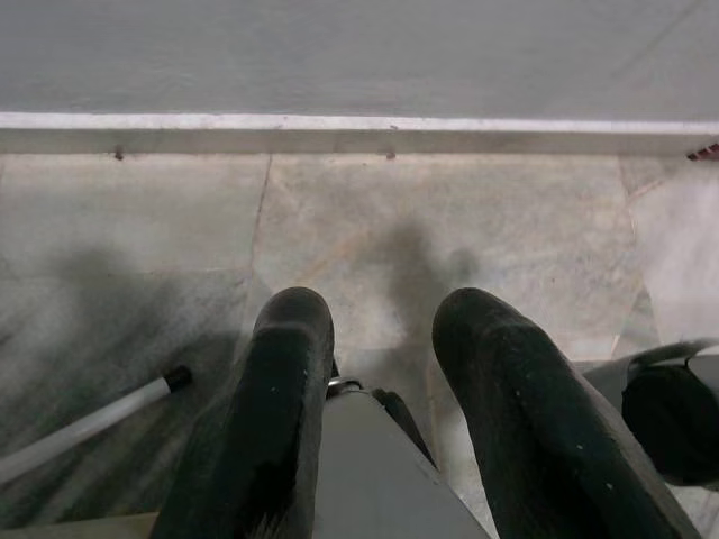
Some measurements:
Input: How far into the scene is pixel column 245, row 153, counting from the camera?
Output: 64.8 centimeters
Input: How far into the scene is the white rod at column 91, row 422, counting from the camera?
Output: 53.5 centimeters
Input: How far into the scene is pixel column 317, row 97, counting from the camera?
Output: 53.4 centimeters
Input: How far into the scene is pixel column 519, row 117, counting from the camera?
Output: 60.7 centimeters
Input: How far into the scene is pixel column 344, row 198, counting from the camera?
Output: 66.1 centimeters
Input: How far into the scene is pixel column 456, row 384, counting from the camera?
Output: 8.9 centimeters
